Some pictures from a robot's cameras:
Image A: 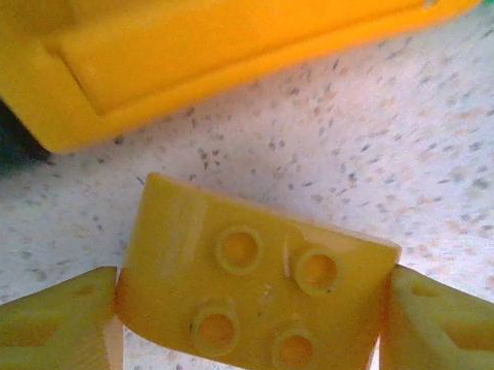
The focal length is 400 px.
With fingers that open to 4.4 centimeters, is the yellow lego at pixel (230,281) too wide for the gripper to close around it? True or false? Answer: False
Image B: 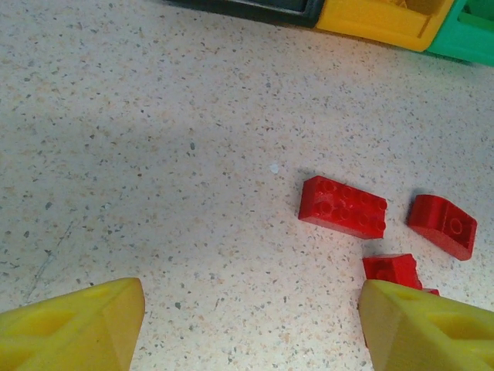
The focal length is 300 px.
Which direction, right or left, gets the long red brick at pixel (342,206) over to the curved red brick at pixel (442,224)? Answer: Right
